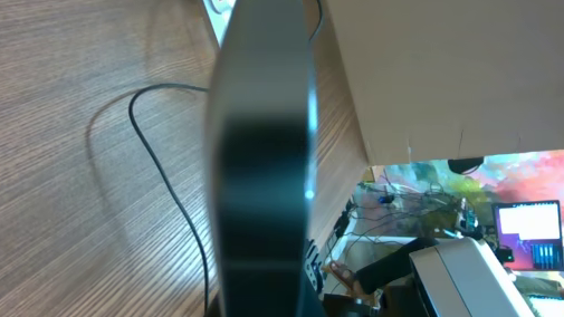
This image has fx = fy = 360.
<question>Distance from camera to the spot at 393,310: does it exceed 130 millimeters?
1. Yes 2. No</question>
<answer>1.</answer>
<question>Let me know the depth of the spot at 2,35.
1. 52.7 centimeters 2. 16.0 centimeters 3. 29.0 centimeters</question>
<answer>3.</answer>
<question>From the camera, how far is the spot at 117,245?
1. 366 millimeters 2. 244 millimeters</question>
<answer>1.</answer>
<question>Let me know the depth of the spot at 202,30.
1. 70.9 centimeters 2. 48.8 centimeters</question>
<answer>2.</answer>
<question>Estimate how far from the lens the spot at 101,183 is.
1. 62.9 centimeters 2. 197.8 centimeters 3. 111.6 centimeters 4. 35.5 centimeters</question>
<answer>4.</answer>
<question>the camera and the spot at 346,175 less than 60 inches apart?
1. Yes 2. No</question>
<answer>1.</answer>
